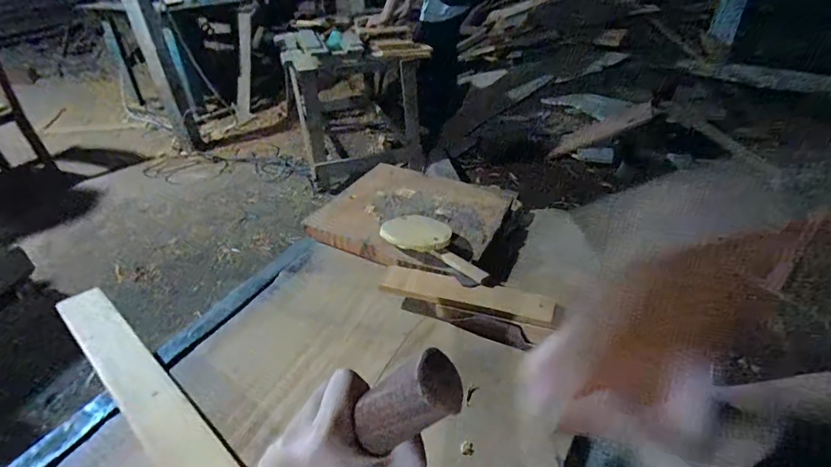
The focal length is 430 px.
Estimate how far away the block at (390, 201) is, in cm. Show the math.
Edge pixels: (314, 210), (487, 248)
Real size ~ 29.3 cm
Apparent size = sqrt((487 - 314)**2 + (248 - 210)**2) = 177 px
Distance from the camera = focal length * real size / apparent size = 430 * 29.3 / 177 = 71.2 cm
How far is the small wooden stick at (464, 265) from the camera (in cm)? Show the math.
Edge pixels: (441, 253), (484, 279)
Real size ~ 6.7 cm
Apparent size = sqrt((484 - 441)**2 + (279 - 253)**2) = 50 px
Distance from the camera = focal length * real size / apparent size = 430 * 6.7 / 50 = 57.6 cm
